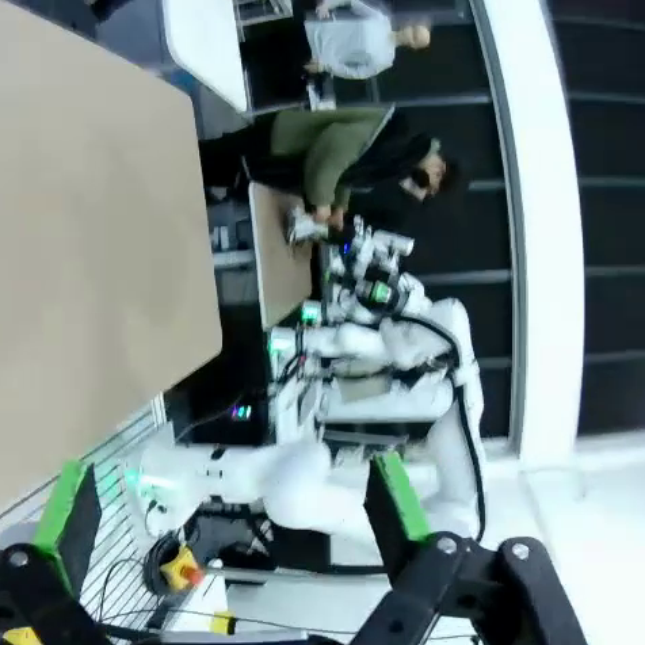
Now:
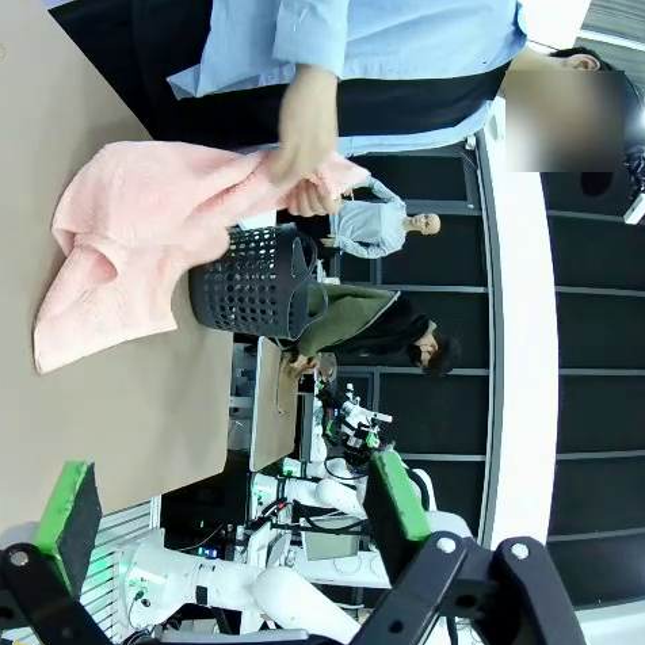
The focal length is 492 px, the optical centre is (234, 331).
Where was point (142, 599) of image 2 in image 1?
[158, 506]
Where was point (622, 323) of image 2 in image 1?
[638, 132]
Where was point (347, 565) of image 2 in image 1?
[385, 402]
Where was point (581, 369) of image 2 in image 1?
[605, 178]
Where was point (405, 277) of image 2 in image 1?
[404, 93]
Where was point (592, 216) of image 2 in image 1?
[596, 20]
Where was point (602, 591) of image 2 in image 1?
[642, 412]
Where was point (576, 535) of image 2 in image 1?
[613, 354]
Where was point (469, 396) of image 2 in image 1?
[488, 211]
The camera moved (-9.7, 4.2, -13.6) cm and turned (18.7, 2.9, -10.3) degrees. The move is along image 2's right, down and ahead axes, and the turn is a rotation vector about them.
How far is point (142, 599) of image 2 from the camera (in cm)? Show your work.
Match in image 1: (158, 506)
Lens distortion: too large to triangulate
Depth by eye ≈ 96.2 cm
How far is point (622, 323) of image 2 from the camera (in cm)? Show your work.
Match in image 1: (638, 132)
Lens distortion: too large to triangulate
Depth by eye ≈ 386.1 cm
